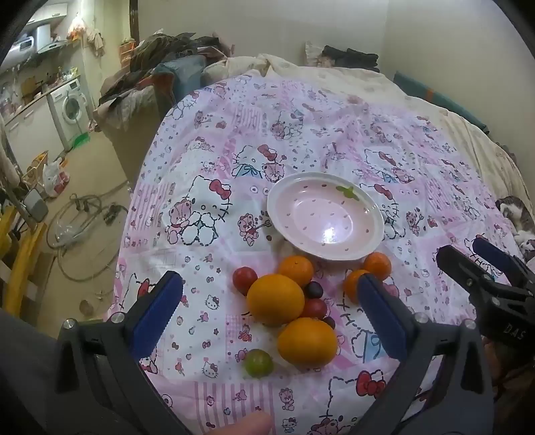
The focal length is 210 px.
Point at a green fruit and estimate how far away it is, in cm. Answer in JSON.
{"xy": [259, 363], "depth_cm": 16.4}
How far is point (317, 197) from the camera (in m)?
0.377
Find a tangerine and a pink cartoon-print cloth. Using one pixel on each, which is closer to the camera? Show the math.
Tangerine: at (298, 268), depth ≈ 24.3 cm
Pink cartoon-print cloth: at (199, 221), depth ≈ 29.7 cm
Depths: 24.3 < 29.7
Answer: tangerine
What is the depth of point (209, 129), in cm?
46.8
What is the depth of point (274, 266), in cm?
27.1
